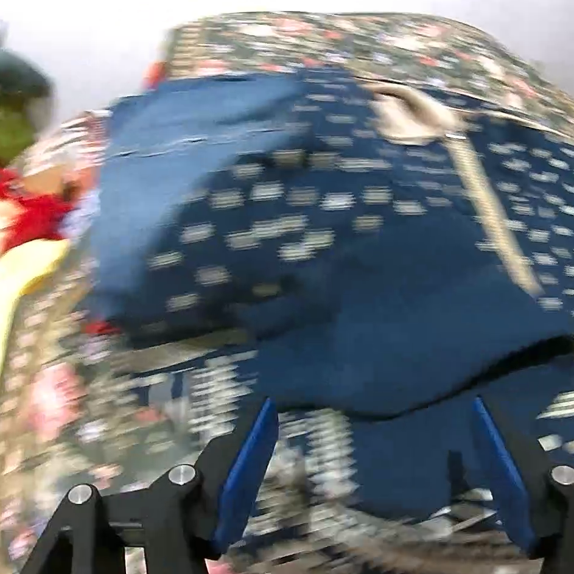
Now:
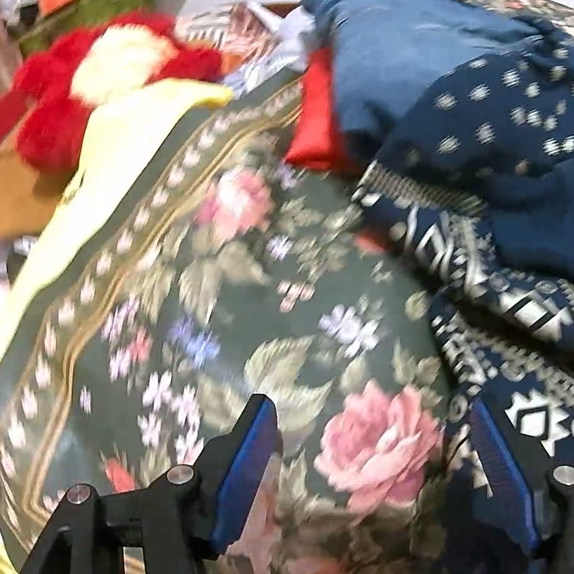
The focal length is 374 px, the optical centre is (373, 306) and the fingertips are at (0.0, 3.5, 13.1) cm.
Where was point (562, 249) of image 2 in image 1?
[308, 379]
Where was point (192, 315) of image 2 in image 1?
[46, 506]
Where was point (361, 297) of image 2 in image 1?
[153, 466]
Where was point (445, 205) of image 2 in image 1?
[217, 346]
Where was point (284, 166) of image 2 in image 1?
[95, 338]
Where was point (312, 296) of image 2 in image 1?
[121, 472]
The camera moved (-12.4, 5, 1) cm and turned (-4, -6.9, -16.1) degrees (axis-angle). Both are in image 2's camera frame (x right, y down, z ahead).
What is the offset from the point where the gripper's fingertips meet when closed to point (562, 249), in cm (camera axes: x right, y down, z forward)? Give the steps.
Same point in image 1: (308, 379)
Lens distortion: too large to triangulate
Estimated depth ~ 20.0 cm
Right of the camera ~ 11.2 cm
Down from the camera ~ -3.4 cm
Offset = (right, down, depth) - fingertips = (11.2, -3.4, 20.0) - (0.0, 3.5, 13.1) = (11.2, -6.9, 6.9) cm
Is that point where the fingertips would close? no
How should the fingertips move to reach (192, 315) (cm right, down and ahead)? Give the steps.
Same point in image 1: (46, 506)
Lens distortion: too large to triangulate
Estimated depth ~ 15.4 cm
Right of the camera ~ -8.2 cm
Down from the camera ~ 0.4 cm
Offset = (right, down, depth) - fingertips = (-8.2, 0.4, 15.4) - (0.0, 3.5, 13.1) = (-8.2, -3.1, 2.3) cm
Is that point where the fingertips would close? no
